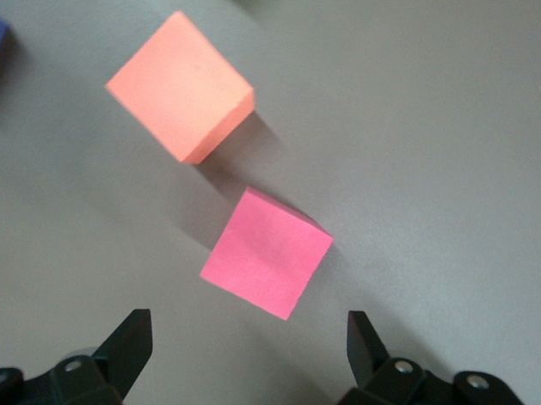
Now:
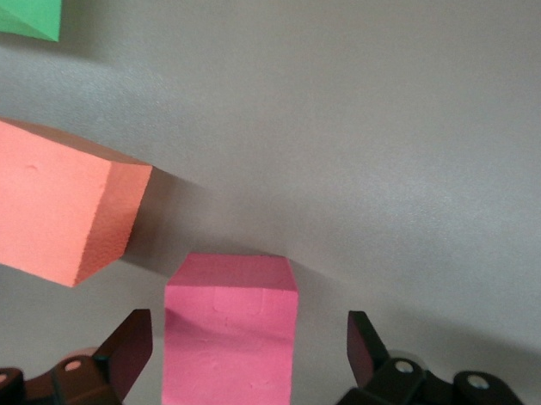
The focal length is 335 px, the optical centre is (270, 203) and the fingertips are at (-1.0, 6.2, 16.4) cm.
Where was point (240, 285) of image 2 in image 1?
[294, 216]
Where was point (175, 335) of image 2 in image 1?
[236, 228]
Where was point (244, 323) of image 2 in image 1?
[286, 243]
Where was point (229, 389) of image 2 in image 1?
[252, 286]
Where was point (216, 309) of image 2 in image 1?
[271, 225]
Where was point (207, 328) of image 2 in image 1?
[259, 235]
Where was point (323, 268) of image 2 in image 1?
[339, 244]
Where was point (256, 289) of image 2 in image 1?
[306, 224]
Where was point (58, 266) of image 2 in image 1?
[179, 142]
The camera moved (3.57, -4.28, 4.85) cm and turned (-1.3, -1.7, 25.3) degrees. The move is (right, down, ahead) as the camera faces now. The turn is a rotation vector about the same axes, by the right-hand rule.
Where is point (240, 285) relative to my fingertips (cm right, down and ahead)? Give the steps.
Same point in image 1: (294, 216)
Lens distortion: small
Without the rotation = (294, 216) rotated by (1.3, 1.7, -25.3) degrees = (305, 195)
Shift in y = 195 - 285 = -90 px
Pixels from centre = 195 - 203 = -8 px
Depth = (focal length * move down - pixels from centre * move ahead) / shift = (335 * (-4.28) - (-8) * 4.85) / (-90) = (-1433.8 - (-38.8)) / (-90) = -1395 / (-90) = 15.5 cm
Right of the camera = (x - centre x) * depth / focal length = (240 - 270) * 15.5 / 335 = -1.4 cm
Down from the camera = (y - centre y) * depth / focal length = (285 - 203) * 15.5 / 335 = 3.8 cm
Offset = (right, down, depth) - fingertips = (-1.4, 3.8, 15.5) - (-1.0, 6.2, 16.4) = (-0.4, -2.4, -0.9) cm
If I closed now, would that point be between the fingertips? no
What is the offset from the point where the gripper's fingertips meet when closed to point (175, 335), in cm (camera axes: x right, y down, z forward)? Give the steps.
Same point in image 1: (236, 228)
Lens distortion: small
Without the rotation = (236, 228) rotated by (1.3, 1.7, -25.3) degrees = (258, 230)
Shift in y = 230 - 335 = -105 px
Pixels from centre = 230 - 203 = 27 px
Depth = (focal length * move down - pixels from centre * move ahead) / shift = (335 * (-4.28) - 27 * 4.85) / (-105) = (-1433.8 - 130.95) / (-105) = -1564.75 / (-105) = 14.9 cm
Right of the camera = (x - centre x) * depth / focal length = (175 - 270) * 14.9 / 335 = -4.2 cm
Down from the camera = (y - centre y) * depth / focal length = (335 - 203) * 14.9 / 335 = 5.9 cm
Offset = (right, down, depth) - fingertips = (-4.2, 5.9, 14.9) - (-1.0, 6.2, 16.4) = (-3.2, -0.3, -1.5) cm
If I closed now, would that point be between the fingertips? maybe
